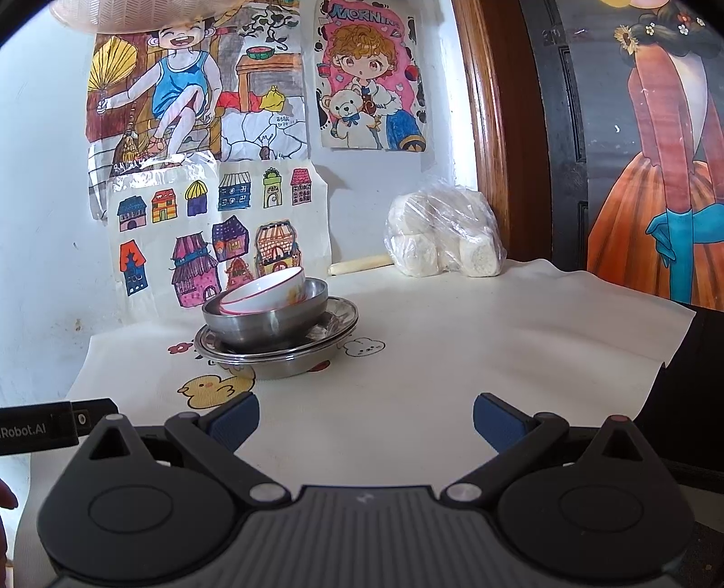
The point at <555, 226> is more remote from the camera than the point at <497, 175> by 12.6cm.
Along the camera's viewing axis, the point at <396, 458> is 18.2cm out.
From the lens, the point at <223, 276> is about 50.2cm away.
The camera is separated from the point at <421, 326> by 36.9cm.
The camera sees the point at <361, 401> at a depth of 24.2cm.
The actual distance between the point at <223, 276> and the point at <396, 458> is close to 42.9cm.
